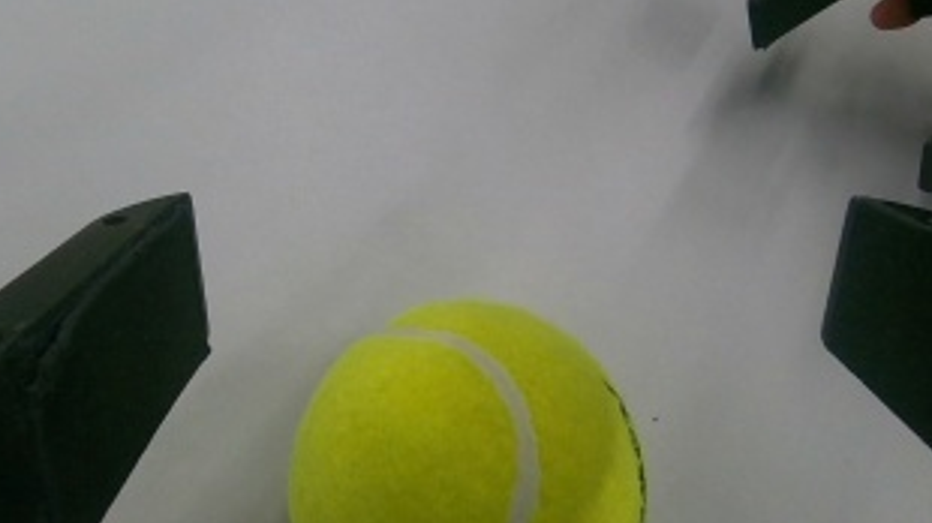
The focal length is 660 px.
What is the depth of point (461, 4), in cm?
24.7
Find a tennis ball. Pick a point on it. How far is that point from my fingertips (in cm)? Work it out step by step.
Where the fingertips would meet: at (503, 222), depth ≈ 11.2 cm
Tennis ball: at (470, 470), depth ≈ 9.6 cm
Forward = object depth - fingertip depth = 9.6 - 11.2 = -1.6 cm
Right of the fingertips ≈ -0.6 cm
Down from the fingertips ≈ 3.6 cm
Straight-line distance = √(forward² + right² + down²) = √((-1.6)² + (-0.6)² + 3.6²) = 4.0 cm
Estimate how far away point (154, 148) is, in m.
0.182
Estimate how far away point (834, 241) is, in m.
0.234
